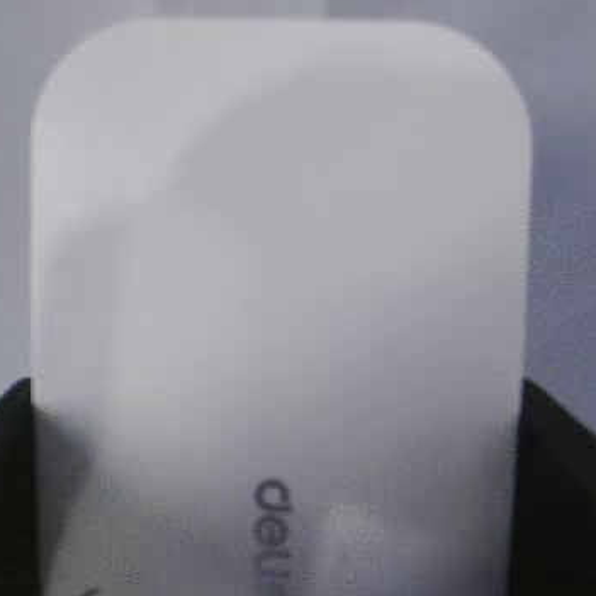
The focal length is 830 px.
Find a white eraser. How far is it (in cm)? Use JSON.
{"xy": [281, 208], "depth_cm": 10.2}
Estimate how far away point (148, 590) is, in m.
0.106
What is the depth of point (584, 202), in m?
0.181
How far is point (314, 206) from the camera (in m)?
0.102
